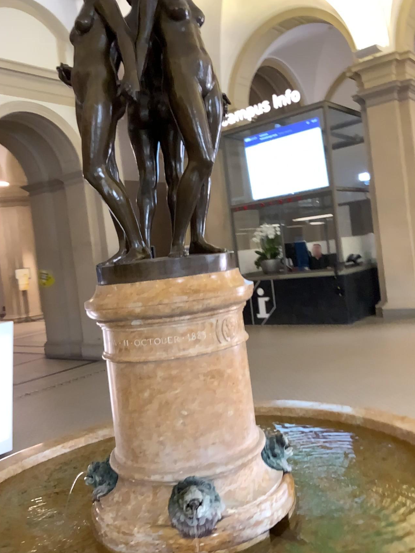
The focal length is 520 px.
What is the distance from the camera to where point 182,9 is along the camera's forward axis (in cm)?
151

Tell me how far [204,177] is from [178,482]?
0.87 metres

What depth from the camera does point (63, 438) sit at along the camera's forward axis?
240 centimetres

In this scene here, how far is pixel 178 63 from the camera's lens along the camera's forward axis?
4.91 feet

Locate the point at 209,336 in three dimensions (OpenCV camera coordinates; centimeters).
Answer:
(1, 17, 150)

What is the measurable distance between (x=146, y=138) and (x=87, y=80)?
31cm

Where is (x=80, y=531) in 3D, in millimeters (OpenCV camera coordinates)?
(-426, 853, 1776)

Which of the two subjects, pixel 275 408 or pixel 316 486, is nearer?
pixel 316 486

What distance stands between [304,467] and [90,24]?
62.8 inches

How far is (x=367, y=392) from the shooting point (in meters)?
2.60

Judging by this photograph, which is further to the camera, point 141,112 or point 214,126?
point 141,112

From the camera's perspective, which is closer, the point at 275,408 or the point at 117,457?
the point at 117,457

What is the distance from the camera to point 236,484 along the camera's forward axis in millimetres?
1507

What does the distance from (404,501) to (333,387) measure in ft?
3.54

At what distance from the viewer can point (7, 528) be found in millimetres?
1830

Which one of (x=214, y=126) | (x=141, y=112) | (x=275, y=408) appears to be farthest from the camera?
(x=275, y=408)

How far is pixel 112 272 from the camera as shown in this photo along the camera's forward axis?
5.07ft

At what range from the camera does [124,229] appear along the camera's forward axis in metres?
1.60

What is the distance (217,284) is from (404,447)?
3.61ft

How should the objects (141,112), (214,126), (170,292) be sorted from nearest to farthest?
(170,292) < (214,126) < (141,112)

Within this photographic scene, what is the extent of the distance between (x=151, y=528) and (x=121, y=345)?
50 centimetres

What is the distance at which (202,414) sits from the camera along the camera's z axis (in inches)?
58.8

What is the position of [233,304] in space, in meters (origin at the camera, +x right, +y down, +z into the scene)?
(0.08, 0.08, 1.54)
